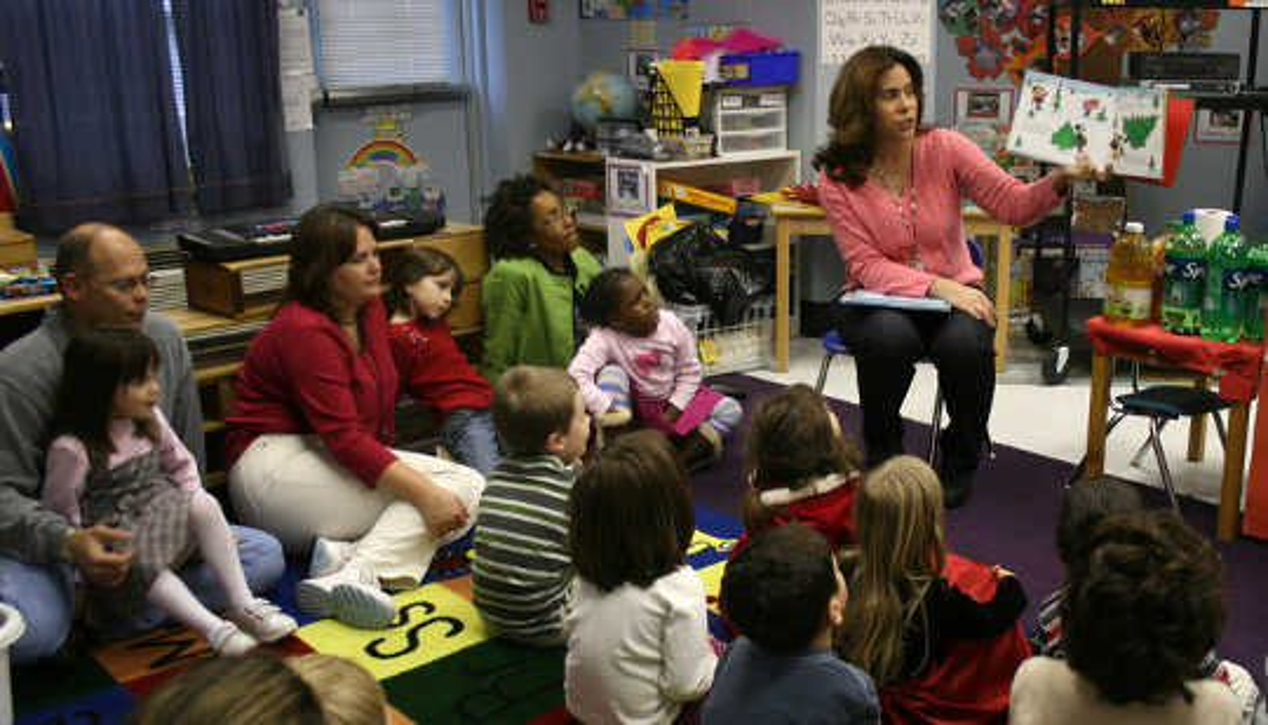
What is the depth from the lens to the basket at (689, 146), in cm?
535.9
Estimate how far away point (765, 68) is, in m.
5.410
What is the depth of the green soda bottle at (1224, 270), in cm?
323.4
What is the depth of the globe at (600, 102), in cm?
592.6
